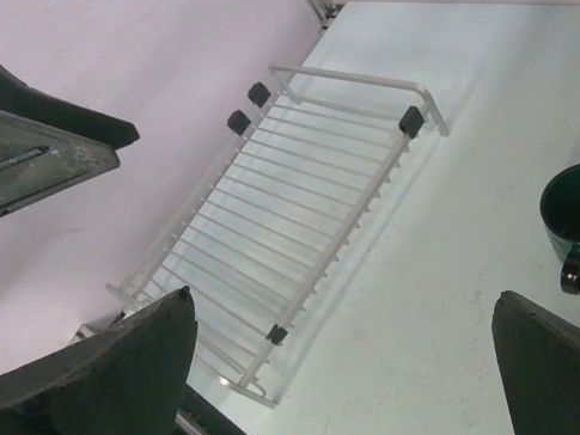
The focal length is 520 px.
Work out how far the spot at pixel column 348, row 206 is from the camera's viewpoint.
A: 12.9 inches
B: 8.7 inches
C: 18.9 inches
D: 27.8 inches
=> D
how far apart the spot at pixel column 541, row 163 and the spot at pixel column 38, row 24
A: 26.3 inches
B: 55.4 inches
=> A
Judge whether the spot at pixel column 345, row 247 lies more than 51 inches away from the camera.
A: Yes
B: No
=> B
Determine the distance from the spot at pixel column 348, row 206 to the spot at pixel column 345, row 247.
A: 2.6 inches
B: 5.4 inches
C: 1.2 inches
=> A
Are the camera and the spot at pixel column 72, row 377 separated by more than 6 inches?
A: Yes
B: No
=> B
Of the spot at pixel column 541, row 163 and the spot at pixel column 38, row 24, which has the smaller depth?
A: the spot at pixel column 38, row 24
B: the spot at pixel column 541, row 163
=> B
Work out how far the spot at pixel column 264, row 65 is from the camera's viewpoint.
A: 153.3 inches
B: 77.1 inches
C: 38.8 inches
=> C
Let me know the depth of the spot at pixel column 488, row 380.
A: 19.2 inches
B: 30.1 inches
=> A
